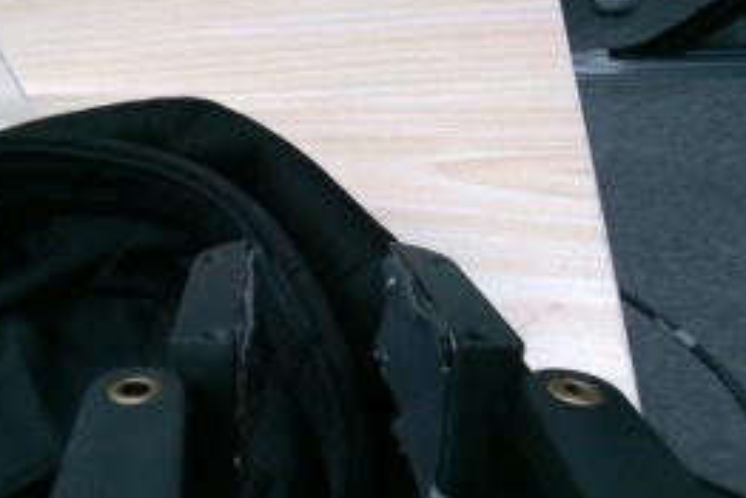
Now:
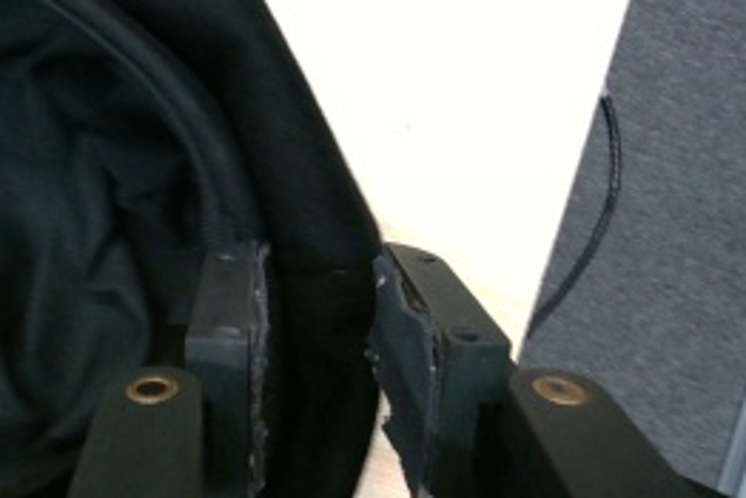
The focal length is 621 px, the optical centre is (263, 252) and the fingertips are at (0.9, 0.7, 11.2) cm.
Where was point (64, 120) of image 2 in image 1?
[141, 317]
